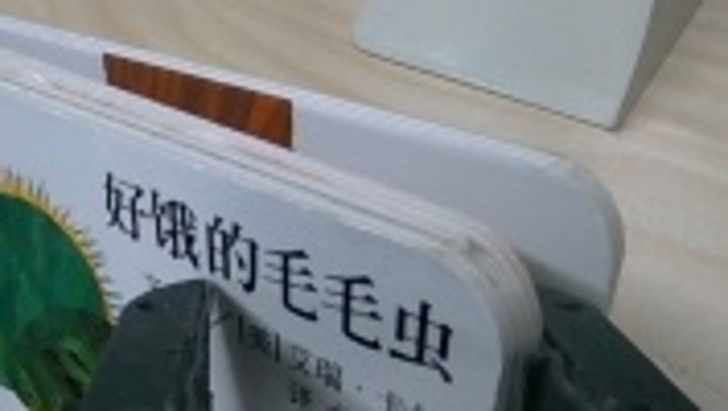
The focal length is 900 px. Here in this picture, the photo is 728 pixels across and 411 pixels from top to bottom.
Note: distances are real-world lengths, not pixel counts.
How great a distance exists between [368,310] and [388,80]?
0.169 m

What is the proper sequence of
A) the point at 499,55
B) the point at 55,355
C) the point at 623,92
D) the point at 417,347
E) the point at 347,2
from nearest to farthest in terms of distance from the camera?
the point at 417,347 → the point at 55,355 → the point at 623,92 → the point at 499,55 → the point at 347,2

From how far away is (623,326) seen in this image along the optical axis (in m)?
0.192

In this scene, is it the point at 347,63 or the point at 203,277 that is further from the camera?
the point at 347,63

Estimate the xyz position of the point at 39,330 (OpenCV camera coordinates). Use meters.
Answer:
(-0.053, 0.021, 0.141)

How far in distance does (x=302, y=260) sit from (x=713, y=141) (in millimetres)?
145

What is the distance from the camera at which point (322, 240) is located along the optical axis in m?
0.087

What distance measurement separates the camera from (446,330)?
0.082 m

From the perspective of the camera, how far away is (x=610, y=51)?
228 millimetres

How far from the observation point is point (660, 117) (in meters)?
0.215

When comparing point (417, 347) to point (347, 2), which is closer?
point (417, 347)

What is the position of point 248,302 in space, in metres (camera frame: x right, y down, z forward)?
(-0.012, 0.010, 0.095)

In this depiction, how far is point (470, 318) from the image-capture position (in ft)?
0.261

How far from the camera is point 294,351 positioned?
3.67 inches

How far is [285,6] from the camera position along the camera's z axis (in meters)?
0.278

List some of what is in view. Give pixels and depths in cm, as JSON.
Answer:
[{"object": "book", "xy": [18, 211], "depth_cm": 12.9}]

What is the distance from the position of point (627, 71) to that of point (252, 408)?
0.502 ft
